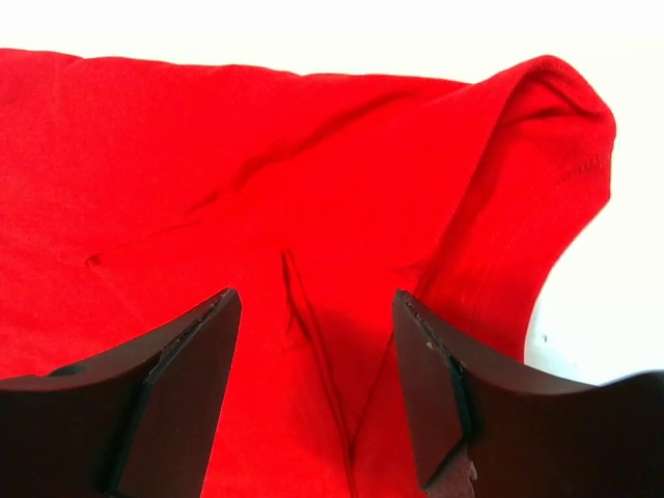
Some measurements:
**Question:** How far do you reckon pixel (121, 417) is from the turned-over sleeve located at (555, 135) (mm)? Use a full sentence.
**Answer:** In the real scene, pixel (121, 417) and the turned-over sleeve located at (555, 135) are separated by 186 mm, point to point.

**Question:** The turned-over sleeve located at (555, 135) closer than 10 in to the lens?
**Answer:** yes

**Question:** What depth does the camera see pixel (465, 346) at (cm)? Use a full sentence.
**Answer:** Looking through the camera, pixel (465, 346) is about 9.4 cm away.

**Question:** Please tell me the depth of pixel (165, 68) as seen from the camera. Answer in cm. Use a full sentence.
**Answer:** Pixel (165, 68) appears at a camera distance of 23.6 cm.

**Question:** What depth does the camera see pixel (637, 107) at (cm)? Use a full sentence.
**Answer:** Pixel (637, 107) has a depth from the camera of 17.1 cm.

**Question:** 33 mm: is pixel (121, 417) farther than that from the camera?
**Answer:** yes

